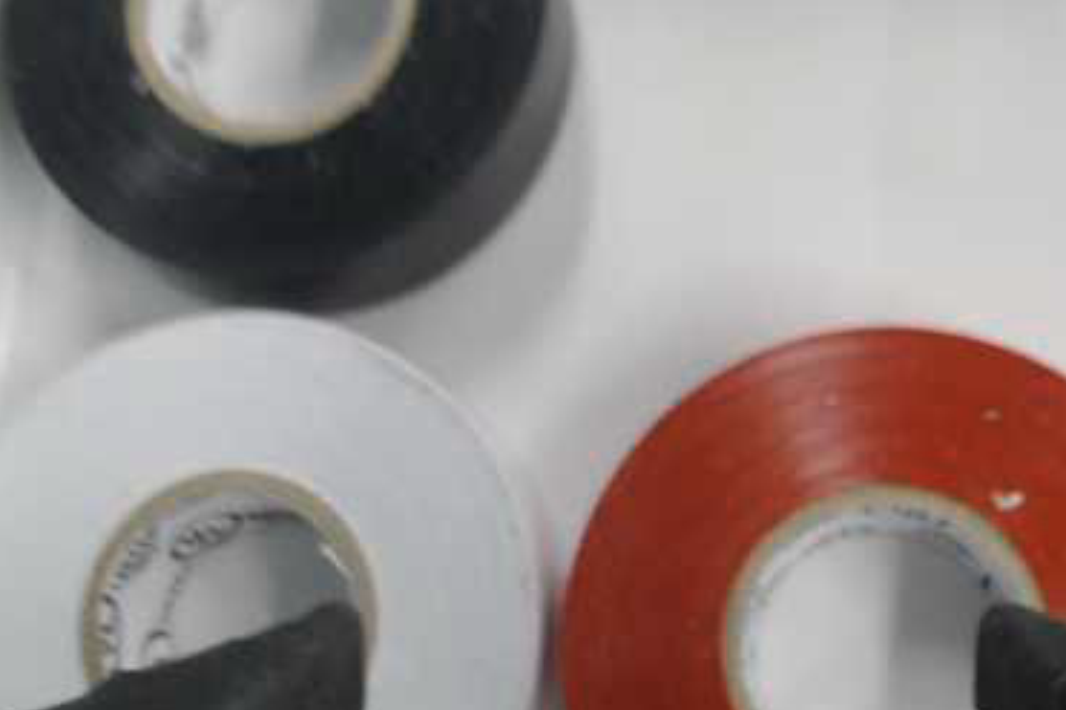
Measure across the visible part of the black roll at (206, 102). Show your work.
True size ~ 6.6 cm
Edge pixels: (15, 102), (561, 102)
Size in the image = 561 - 15 = 546 px
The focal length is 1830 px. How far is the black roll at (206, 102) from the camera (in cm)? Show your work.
Distance = focal length * true size / size in the image = 1830 * 6.6 / 546 = 22.1 cm
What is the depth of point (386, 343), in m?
0.235
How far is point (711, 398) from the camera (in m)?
0.209
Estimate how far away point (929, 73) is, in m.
0.231
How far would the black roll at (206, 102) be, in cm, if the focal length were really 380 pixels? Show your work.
Distance = focal length * true size / size in the image = 380 * 6.6 / 546 = 4.6 cm
